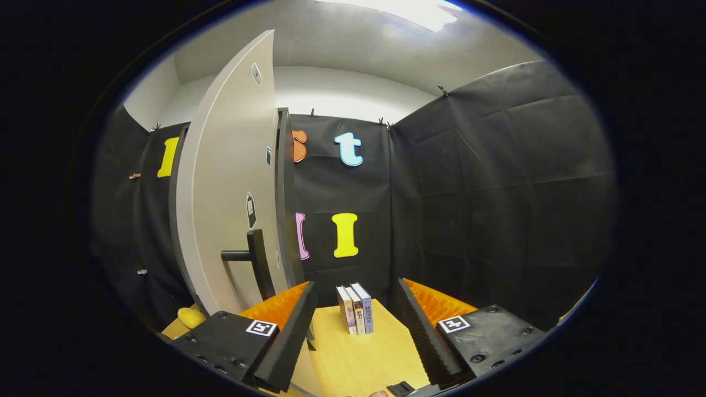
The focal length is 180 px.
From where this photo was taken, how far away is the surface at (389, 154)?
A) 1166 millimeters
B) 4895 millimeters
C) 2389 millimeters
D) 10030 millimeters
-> A
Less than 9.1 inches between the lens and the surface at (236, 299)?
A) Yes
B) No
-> A
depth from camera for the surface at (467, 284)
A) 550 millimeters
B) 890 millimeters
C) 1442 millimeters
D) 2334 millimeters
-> A
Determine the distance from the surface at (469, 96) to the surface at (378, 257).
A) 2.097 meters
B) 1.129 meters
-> B
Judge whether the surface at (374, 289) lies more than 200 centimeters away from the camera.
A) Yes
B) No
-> B
